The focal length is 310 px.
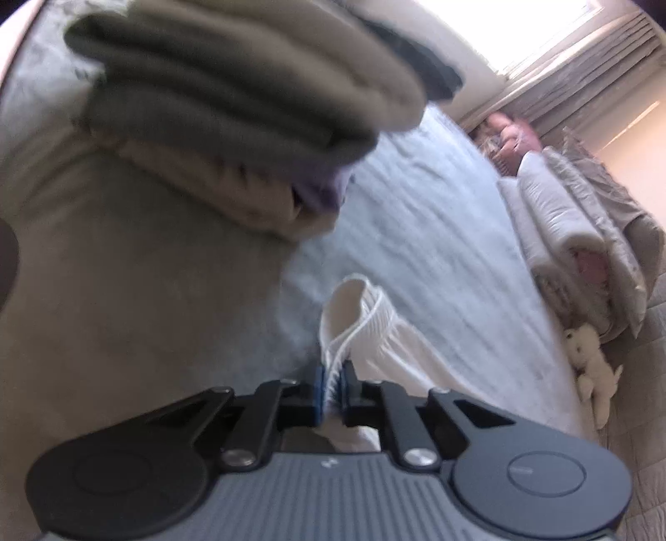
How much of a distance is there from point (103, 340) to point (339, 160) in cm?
14.6

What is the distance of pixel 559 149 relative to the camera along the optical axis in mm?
1744

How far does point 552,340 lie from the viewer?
0.589m

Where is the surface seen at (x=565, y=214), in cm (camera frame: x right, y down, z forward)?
(68.2, -22.7, 68.0)

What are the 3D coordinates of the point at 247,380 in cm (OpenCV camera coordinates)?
(-4.3, 4.7, 15.7)

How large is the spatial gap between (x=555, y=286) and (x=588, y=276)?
109 mm

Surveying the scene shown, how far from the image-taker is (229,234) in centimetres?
19.5

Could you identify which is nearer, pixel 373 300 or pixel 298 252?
pixel 373 300

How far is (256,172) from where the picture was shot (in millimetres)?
162

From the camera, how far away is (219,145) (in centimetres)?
12.8

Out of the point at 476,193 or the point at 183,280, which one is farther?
the point at 476,193

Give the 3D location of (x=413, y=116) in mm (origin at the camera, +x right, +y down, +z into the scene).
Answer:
(50, -104, 158)

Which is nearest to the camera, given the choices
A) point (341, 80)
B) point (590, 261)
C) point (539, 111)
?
point (341, 80)

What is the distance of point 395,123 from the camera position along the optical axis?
6.19 inches

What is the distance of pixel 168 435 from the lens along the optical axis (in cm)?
6.2

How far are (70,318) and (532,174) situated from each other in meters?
1.223

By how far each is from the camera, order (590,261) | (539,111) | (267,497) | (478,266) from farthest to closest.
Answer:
(539,111) > (590,261) > (478,266) > (267,497)

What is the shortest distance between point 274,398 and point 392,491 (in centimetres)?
5.0

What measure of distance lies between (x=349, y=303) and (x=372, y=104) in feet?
0.391

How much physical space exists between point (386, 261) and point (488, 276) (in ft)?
0.886

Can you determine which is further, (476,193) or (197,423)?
(476,193)

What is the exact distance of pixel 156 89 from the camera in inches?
4.20

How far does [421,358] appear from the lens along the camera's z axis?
220mm
